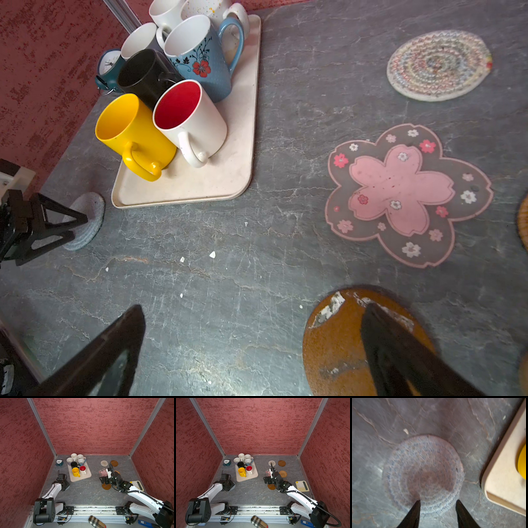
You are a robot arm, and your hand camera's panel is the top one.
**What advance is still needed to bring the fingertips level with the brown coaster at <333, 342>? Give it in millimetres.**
63 mm

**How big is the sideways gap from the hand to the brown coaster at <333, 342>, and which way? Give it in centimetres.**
8.1 cm right

